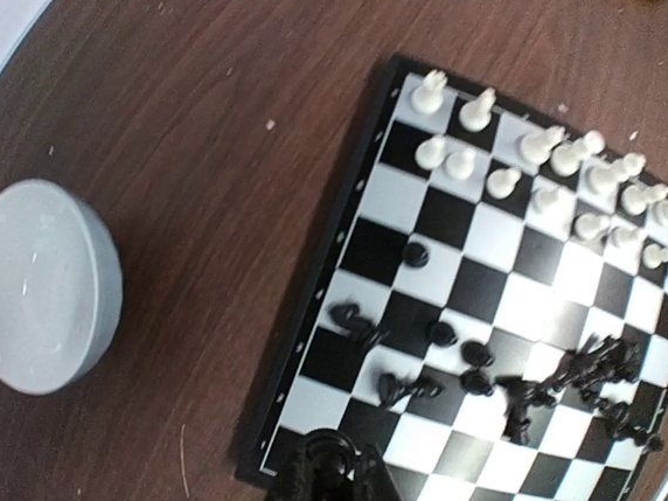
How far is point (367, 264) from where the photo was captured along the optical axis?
8.50 inches

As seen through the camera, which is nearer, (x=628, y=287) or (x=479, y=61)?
(x=628, y=287)

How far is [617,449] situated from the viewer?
0.20 meters

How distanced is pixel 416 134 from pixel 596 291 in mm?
150

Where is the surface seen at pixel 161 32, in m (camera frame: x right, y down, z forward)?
(-0.132, -0.169, 0.253)

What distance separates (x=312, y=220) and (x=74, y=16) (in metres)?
0.29

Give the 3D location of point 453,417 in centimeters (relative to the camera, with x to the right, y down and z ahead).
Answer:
(6.9, 9.6, 20.5)

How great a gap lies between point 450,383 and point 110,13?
0.38m

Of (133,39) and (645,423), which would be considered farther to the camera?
(133,39)

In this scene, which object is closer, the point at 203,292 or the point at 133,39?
the point at 203,292

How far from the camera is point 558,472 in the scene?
0.20 m

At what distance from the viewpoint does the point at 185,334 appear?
0.756 feet

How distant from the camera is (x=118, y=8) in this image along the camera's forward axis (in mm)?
257

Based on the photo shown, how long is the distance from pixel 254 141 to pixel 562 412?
0.854 feet

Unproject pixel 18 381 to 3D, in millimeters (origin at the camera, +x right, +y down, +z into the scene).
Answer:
(-181, 74, 167)

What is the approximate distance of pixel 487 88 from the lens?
0.740ft

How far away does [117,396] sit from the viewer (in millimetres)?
227

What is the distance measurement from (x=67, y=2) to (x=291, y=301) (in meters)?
0.35

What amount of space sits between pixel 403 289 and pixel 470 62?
166 mm

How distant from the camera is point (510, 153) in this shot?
0.721 ft

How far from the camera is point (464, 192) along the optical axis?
0.22 meters
